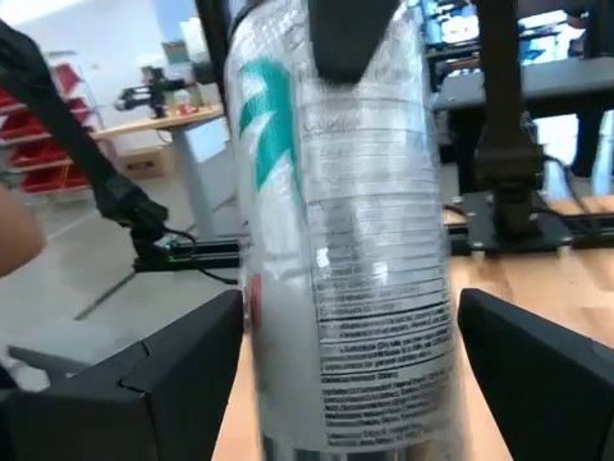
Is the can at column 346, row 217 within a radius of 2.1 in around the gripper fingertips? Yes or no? yes
